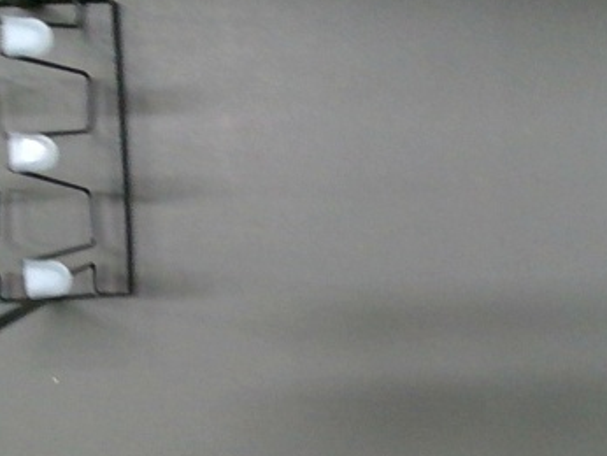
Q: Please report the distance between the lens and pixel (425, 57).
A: About 526 millimetres from the camera.
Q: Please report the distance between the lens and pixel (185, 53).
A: About 528 millimetres from the camera.
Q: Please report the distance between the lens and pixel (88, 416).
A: About 556 millimetres from the camera.
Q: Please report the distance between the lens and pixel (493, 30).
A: About 523 millimetres from the camera.
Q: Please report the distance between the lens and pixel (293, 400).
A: About 553 millimetres from the camera.
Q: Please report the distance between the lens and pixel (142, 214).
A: About 540 millimetres from the camera.
